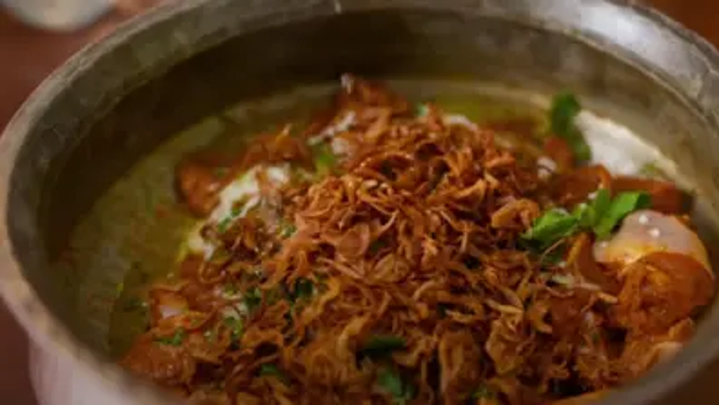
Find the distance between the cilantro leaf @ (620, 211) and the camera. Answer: Approximately 38.1 centimetres.
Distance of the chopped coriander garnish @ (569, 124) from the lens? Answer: Approximately 42.0 centimetres.
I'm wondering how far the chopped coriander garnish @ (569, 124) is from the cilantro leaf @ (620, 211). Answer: Approximately 4.7 centimetres.
